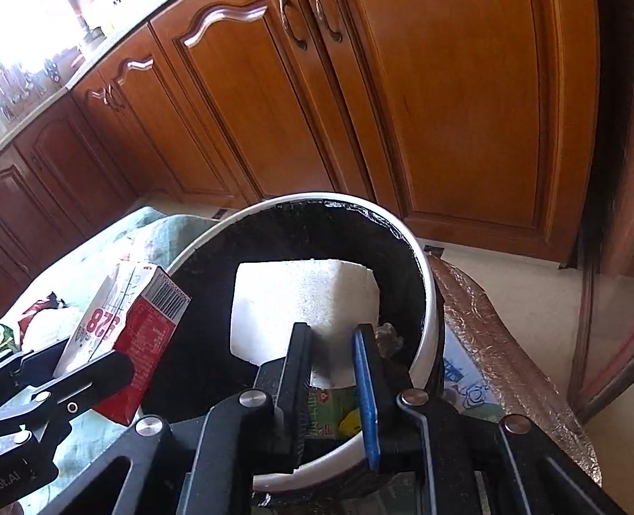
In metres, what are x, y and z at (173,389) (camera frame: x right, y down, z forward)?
(-0.100, 0.092, 0.209)

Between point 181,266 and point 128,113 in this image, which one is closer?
point 181,266

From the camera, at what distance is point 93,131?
4.141 ft

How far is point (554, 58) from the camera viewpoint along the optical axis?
1.092 feet

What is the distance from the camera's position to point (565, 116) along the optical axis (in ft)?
1.28

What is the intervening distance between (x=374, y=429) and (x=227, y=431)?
1.35 inches

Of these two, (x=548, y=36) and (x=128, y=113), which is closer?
(x=548, y=36)

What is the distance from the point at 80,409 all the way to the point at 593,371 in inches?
24.60

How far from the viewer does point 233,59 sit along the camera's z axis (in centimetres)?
62.5

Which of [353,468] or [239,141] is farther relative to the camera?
[239,141]

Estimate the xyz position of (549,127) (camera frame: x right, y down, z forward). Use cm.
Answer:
(36.9, -20.4, 42.1)

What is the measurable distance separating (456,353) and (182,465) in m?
0.36

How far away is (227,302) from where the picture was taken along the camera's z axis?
0.893 ft

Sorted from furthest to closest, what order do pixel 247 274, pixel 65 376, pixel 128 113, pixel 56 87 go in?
1. pixel 56 87
2. pixel 128 113
3. pixel 247 274
4. pixel 65 376

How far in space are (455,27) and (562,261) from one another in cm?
51.5

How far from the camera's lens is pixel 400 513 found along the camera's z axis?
268 mm

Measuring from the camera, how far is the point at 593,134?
38.1cm

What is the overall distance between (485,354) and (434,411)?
387 mm

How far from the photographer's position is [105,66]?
84.9 centimetres

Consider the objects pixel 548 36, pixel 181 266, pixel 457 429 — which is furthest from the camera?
pixel 548 36

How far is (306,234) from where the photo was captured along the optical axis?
0.880ft

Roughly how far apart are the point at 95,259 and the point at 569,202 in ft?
2.52

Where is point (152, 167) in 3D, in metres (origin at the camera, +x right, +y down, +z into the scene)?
(-0.670, -0.357, 1.234)
